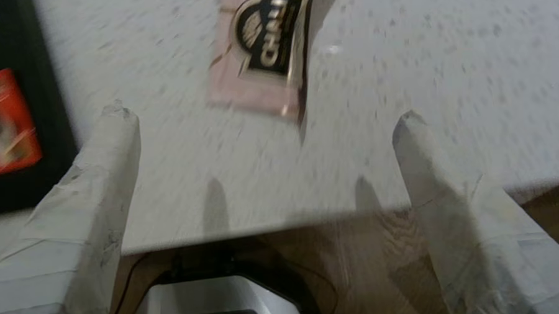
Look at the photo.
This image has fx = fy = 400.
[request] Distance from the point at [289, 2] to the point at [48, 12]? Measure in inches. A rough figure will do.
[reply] About 6 inches
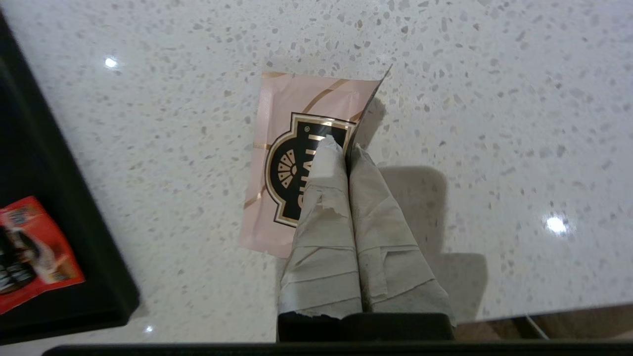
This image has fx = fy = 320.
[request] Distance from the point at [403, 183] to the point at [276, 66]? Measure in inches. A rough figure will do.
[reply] About 3 inches
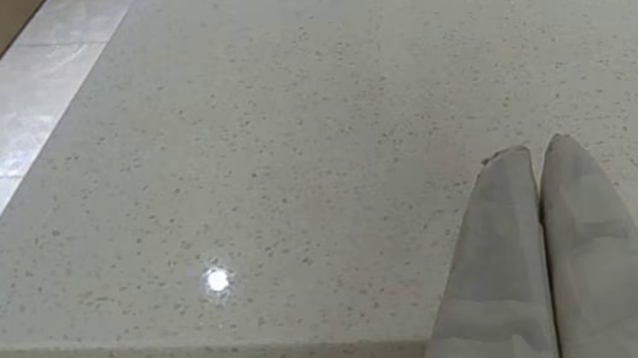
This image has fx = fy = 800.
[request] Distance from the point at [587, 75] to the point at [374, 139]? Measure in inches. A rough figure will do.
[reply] About 6 inches
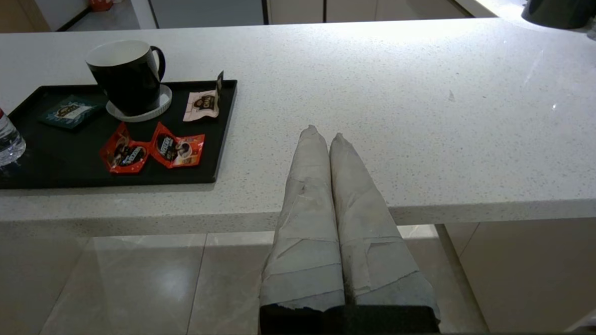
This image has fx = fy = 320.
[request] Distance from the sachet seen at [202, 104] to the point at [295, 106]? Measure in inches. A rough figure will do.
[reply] About 6 inches
